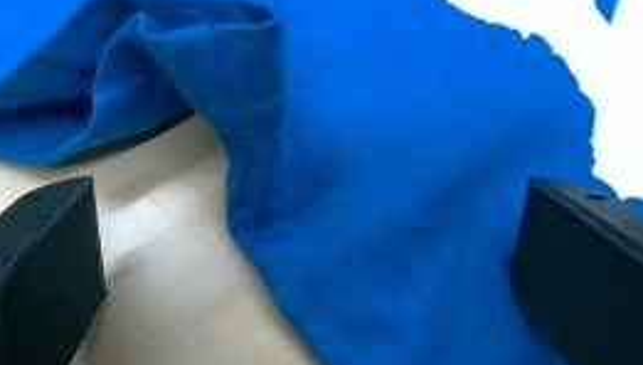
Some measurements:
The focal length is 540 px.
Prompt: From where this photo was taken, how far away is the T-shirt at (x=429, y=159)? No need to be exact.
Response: The depth of the T-shirt at (x=429, y=159) is 0.10 metres.

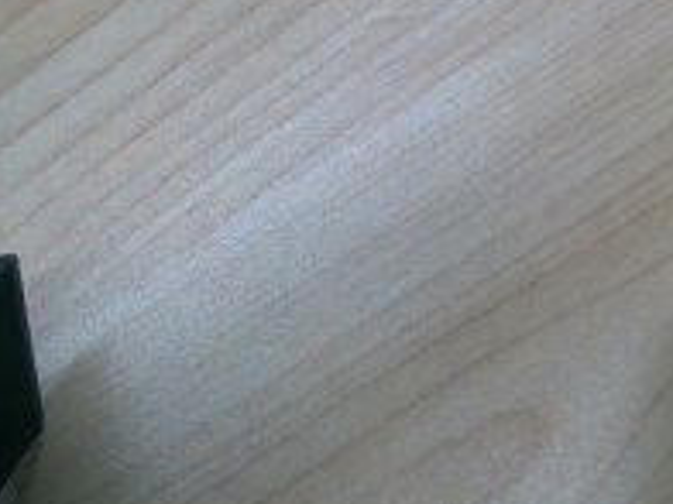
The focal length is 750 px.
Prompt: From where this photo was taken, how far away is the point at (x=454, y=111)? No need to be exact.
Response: The depth of the point at (x=454, y=111) is 0.11 metres.

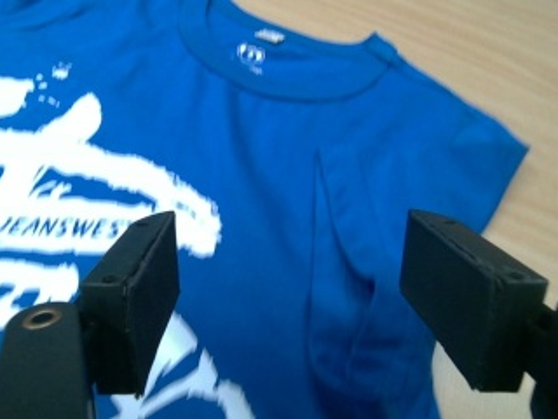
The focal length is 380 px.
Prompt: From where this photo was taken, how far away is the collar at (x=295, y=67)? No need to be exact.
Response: The depth of the collar at (x=295, y=67) is 0.21 metres.

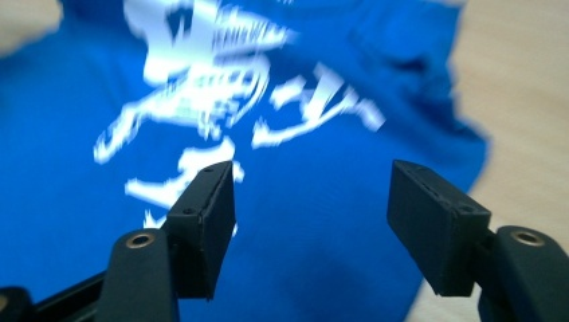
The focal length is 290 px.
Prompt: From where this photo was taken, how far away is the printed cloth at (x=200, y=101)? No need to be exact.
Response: The depth of the printed cloth at (x=200, y=101) is 0.19 metres.

